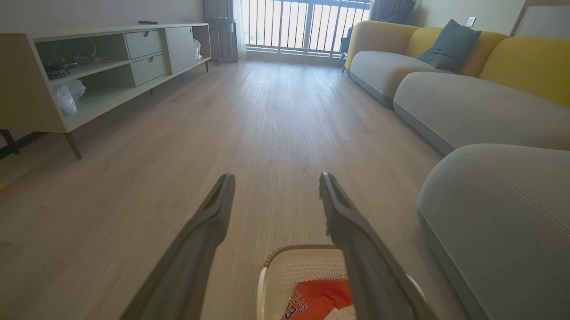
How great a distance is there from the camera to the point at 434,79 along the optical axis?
1310 millimetres

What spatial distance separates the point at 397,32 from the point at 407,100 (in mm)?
1473

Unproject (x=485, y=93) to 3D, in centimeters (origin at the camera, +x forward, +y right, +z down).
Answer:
(99.2, 95.0, -28.2)

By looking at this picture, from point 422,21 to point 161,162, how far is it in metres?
3.361

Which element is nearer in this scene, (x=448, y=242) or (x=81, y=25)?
(x=448, y=242)

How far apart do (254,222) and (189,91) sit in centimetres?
154.7

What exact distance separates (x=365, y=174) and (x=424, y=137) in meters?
0.591

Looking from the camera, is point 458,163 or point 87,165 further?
point 87,165

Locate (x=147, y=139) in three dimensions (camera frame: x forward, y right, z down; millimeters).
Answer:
(1144, -721, -71)

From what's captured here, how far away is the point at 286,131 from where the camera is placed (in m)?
1.338

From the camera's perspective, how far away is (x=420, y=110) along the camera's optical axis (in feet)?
4.405

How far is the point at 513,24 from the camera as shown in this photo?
5.102 ft

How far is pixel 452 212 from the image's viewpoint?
1.768 feet

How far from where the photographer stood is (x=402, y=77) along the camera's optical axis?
1677 mm

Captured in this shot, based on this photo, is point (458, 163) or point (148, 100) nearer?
point (458, 163)

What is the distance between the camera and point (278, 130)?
4.401ft

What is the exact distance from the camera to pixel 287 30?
3454 mm

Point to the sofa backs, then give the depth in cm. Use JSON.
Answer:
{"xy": [512, 62], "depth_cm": 128.9}
